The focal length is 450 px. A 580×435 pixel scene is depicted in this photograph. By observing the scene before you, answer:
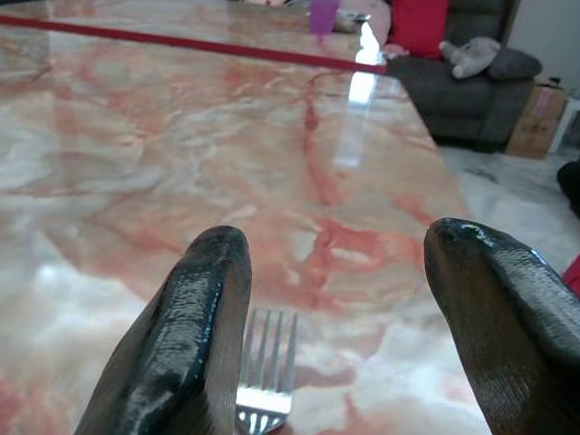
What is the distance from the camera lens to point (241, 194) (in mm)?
336

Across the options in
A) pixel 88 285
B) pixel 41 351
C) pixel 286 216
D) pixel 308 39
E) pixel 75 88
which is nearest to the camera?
pixel 41 351

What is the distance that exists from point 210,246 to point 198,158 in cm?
30.6

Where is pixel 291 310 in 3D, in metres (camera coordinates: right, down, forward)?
(0.000, 0.049, 0.234)

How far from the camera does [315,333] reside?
0.221m

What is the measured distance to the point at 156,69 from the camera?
633mm

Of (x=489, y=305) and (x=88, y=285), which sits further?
(x=88, y=285)

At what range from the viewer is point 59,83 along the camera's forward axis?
0.532 meters

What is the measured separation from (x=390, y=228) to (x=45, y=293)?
0.219 m

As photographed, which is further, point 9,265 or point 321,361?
point 9,265

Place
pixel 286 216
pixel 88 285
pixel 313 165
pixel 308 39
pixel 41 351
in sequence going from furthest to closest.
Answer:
pixel 308 39, pixel 313 165, pixel 286 216, pixel 88 285, pixel 41 351

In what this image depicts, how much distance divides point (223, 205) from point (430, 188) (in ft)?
0.605

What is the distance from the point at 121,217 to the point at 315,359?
0.536 feet

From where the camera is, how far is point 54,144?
1.236ft

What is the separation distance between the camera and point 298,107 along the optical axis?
54.9 cm

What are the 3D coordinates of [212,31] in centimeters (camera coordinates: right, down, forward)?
(-17.1, -41.2, 96.6)

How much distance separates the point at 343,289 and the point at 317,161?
182mm

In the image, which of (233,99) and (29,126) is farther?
(233,99)

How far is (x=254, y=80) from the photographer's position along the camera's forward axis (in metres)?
0.638

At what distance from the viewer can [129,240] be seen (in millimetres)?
270

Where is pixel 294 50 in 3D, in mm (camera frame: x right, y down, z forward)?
(8, -342, 893)

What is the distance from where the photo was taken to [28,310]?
0.213 m
